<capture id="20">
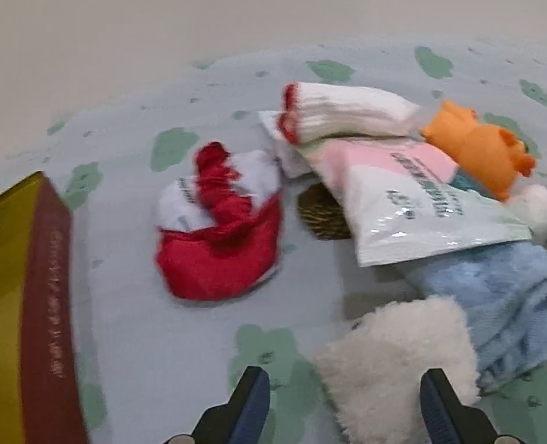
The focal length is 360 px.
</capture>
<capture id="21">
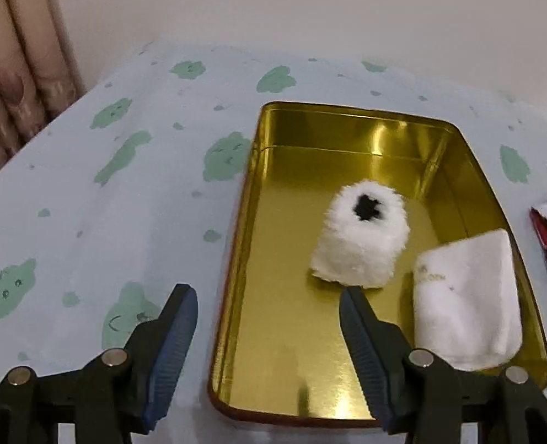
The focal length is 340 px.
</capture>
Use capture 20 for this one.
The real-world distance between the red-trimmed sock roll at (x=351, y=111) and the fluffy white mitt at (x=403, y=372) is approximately 0.151 metres.
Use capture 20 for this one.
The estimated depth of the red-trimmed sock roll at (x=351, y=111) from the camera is 0.205 metres.
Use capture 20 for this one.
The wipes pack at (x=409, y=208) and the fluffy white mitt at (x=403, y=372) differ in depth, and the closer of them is the fluffy white mitt.
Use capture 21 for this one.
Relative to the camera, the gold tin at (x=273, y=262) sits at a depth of 0.229 metres.
